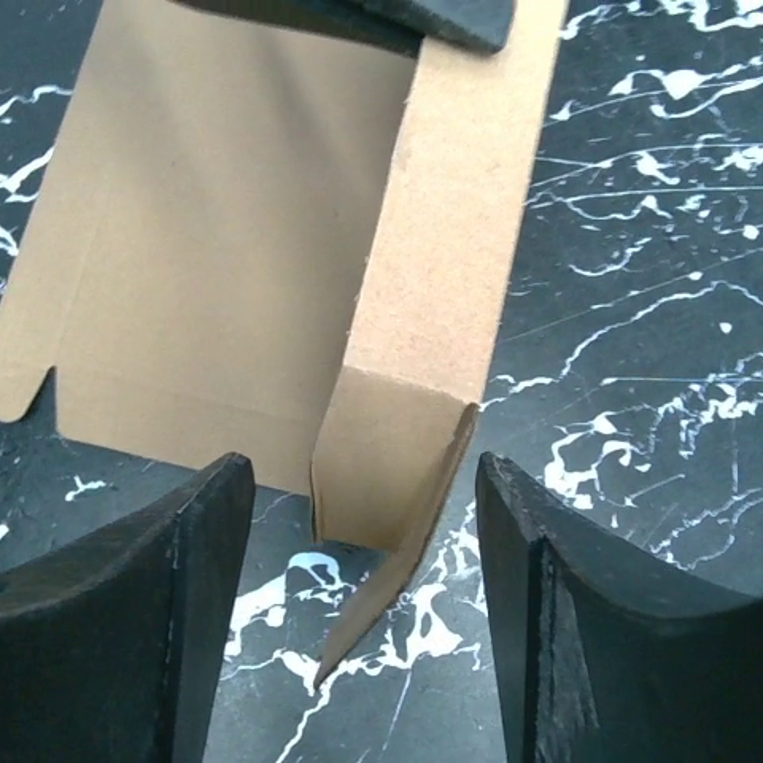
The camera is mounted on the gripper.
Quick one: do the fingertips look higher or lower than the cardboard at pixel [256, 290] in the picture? Lower.
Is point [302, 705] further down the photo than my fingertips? Yes.
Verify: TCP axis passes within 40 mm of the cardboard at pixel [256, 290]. no
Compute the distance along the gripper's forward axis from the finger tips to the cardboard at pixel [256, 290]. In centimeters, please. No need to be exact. 14 cm forward.
